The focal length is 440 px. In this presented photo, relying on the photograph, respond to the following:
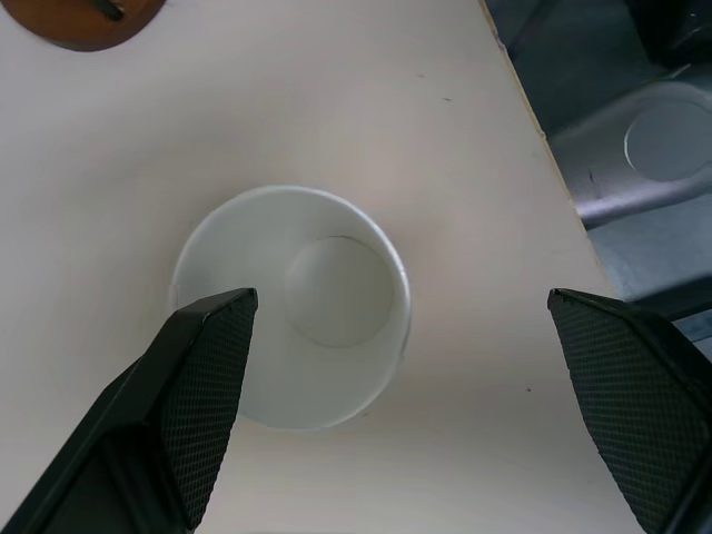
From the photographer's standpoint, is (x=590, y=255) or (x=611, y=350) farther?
(x=590, y=255)

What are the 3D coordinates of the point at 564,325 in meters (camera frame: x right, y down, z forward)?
(0.047, 0.013, 0.098)

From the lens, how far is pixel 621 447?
0.253 feet

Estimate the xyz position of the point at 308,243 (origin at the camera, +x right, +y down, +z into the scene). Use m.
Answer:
(-0.022, -0.012, 0.204)

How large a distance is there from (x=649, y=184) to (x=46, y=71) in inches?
16.36

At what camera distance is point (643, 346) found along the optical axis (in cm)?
7.1

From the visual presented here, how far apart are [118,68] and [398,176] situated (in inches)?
6.42

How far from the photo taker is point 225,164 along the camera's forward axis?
0.231 meters

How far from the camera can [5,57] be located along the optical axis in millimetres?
241

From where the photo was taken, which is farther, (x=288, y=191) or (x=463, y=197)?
(x=463, y=197)

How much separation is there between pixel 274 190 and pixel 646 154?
0.312 metres

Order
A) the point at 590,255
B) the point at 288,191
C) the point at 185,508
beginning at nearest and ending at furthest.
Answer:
1. the point at 185,508
2. the point at 288,191
3. the point at 590,255

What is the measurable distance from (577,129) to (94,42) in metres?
0.345

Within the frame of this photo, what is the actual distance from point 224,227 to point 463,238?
125mm

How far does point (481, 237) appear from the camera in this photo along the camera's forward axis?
216 mm

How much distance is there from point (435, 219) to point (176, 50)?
164mm

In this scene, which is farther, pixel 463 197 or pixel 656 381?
pixel 463 197

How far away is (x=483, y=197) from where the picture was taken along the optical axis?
21.5 centimetres

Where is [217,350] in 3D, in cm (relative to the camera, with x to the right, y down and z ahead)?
(-2.5, 1.5, 8.0)

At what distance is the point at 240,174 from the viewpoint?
0.230 meters

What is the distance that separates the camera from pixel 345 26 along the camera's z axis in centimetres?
22.0

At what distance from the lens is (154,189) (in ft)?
0.773

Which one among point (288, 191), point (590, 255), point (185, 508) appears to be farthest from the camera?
point (590, 255)
